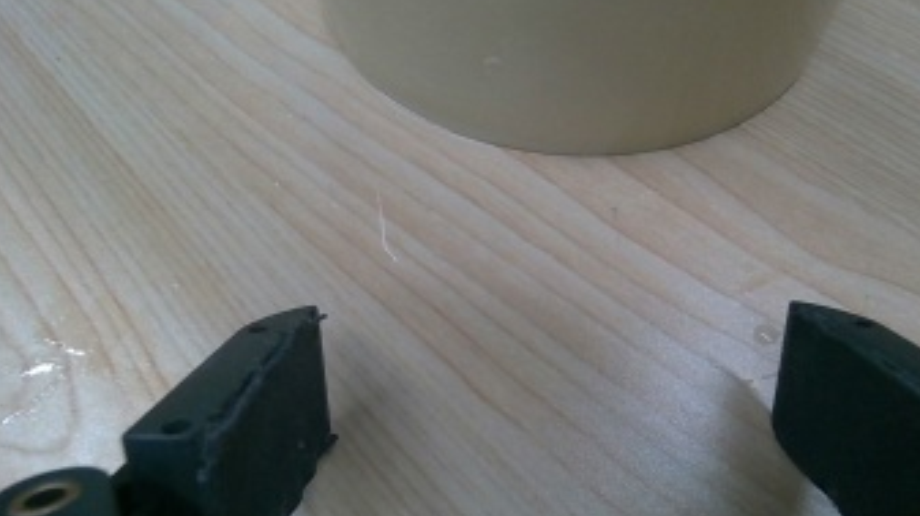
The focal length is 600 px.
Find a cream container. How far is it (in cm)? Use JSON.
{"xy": [580, 50], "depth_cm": 11.0}
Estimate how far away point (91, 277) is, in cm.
11.6
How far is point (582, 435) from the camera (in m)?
0.101
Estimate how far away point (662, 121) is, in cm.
12.5
